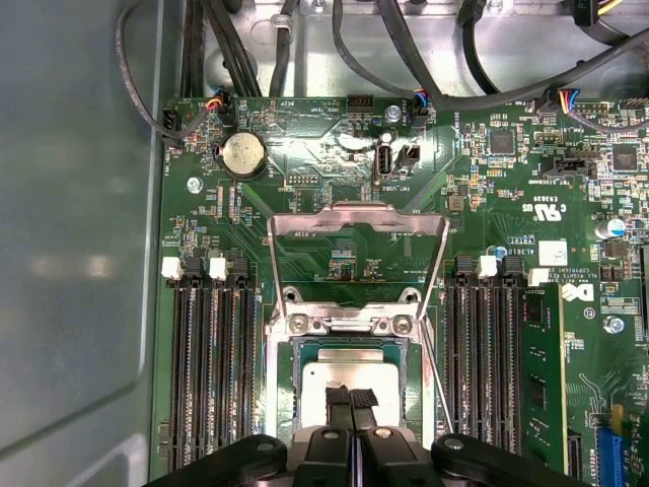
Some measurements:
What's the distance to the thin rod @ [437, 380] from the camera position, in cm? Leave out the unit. 17.9
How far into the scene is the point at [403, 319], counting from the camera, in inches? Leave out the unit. 7.0
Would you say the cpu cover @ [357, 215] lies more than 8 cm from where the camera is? yep
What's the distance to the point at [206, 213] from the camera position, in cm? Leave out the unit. 19.0
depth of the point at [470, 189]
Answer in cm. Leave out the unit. 18.9
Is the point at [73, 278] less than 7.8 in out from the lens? yep
